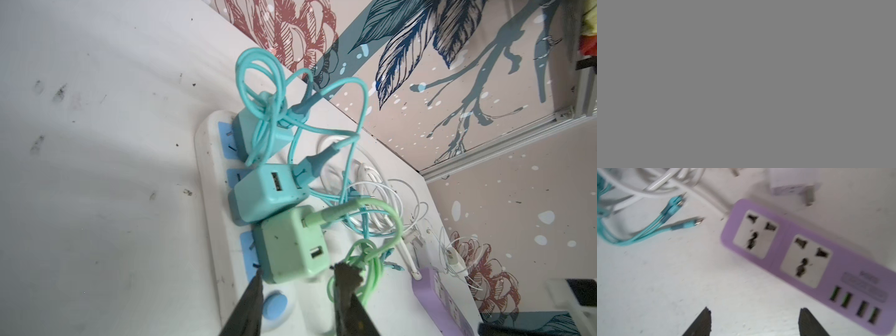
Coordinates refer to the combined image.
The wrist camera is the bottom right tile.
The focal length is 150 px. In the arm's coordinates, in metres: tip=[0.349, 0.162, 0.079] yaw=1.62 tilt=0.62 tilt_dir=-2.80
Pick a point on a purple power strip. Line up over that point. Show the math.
Purple power strip: at (814, 266)
Spot straight below the gripper: (766, 288)
Offset right in the image: about 0.045 m
Offset up in the image: about 0.026 m
Image right, in the arm's axes = (cos(yaw), sin(yaw)) = (cos(1.62), sin(1.62)) = (-0.049, 0.999)
Image up, in the arm's axes = (-sin(yaw), cos(yaw)) = (-0.999, -0.049)
Move = offset right * image right + offset up * image up = 0.045 * (-0.049, 0.999) + 0.026 * (-0.999, -0.049) = (-0.028, 0.044) m
Target = tip + move = (0.349, 0.162) + (-0.028, 0.044) = (0.321, 0.206) m
Distance to move = sqrt((-0.028)^2 + 0.044^2) = 0.052 m
Lined up to begin with (within 0.02 m)? 0.052 >= 0.02, so no
